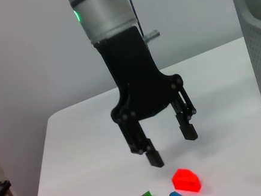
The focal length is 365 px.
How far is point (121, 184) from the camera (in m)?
0.492
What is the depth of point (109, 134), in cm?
63.0
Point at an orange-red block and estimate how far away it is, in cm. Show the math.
Location: (186, 180)
Edge pixels: (172, 178), (200, 182)
Size in pixels = sqrt((200 - 172)^2 + (182 - 178)^2) = 28 px
Physical size: about 3.4 cm
Distance = focal length * physical size / size in pixels = 365 * 3.4 / 28 = 44.3 cm
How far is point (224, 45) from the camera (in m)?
0.848
